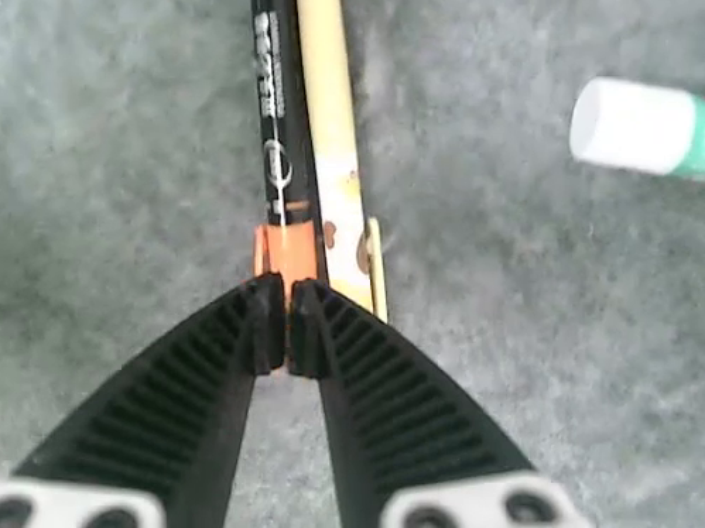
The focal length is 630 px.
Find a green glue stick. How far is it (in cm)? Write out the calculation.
Pixel: (633, 126)
Edge pixels: (670, 173), (683, 93)
Apparent size = √((683 - 670)² + (173 - 93)²) = 81 px
Physical size ≈ 1.9 cm
Distance from the camera = focal length · physical size / apparent size = 630 · 1.9 / 81 = 14.8 cm
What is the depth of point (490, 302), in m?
0.174
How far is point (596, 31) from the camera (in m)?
0.162
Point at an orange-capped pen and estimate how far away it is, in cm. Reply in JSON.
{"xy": [286, 239], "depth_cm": 15.7}
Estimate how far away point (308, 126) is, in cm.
16.1
